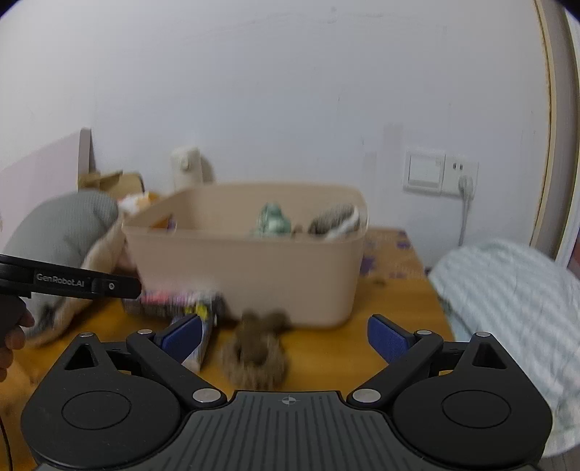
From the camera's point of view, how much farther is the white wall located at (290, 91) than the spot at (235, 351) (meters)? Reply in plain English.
Just about 0.213 m.
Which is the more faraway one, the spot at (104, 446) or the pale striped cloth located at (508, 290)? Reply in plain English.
The pale striped cloth located at (508, 290), it's more distant.
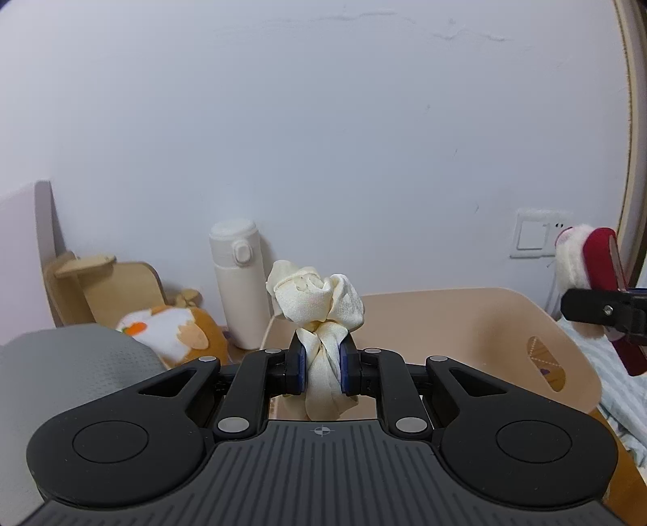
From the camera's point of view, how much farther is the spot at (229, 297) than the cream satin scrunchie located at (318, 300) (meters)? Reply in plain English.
Just about 0.258 m.
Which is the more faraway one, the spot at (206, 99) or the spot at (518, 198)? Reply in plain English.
The spot at (518, 198), it's more distant.
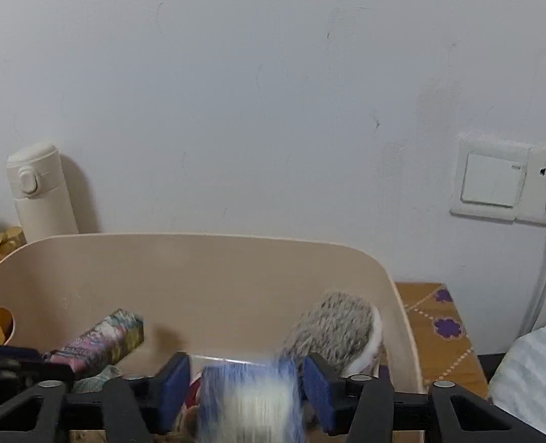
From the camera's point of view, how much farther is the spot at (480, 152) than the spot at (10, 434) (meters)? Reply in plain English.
Just about 0.298 m.
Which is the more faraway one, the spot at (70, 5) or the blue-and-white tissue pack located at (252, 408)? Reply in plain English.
The spot at (70, 5), it's more distant.
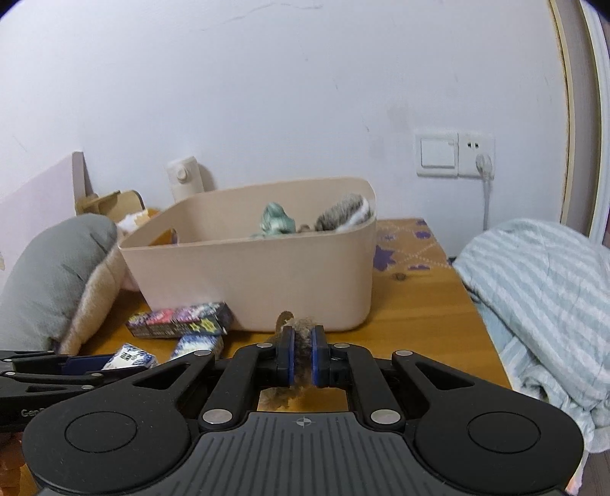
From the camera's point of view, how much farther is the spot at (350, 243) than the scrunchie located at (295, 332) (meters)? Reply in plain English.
Just about 0.103 m.
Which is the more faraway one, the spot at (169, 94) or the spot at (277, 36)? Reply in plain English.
The spot at (169, 94), it's more distant.
